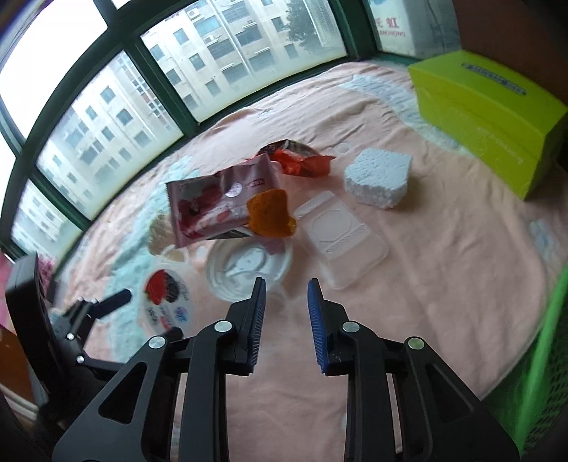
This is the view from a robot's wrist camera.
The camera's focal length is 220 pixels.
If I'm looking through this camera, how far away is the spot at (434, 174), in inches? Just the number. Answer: 7.5
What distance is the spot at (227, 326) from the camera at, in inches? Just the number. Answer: 3.0
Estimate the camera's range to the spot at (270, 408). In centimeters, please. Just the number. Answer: 12.8
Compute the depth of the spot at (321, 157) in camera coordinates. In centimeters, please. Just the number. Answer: 22.1
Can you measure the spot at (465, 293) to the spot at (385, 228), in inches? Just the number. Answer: 3.7
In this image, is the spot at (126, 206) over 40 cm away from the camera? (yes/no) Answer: Yes
